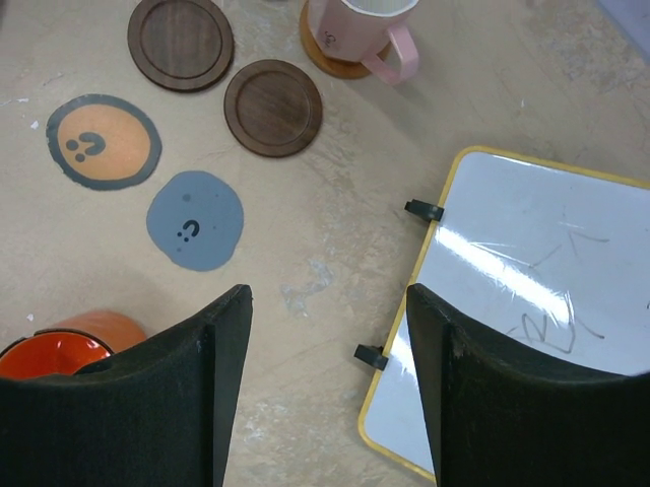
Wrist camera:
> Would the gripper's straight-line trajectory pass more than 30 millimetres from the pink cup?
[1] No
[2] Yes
1
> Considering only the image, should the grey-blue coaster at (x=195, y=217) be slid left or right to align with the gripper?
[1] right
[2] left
1
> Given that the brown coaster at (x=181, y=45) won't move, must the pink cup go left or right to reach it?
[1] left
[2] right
1
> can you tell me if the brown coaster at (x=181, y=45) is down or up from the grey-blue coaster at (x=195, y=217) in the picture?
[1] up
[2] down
1
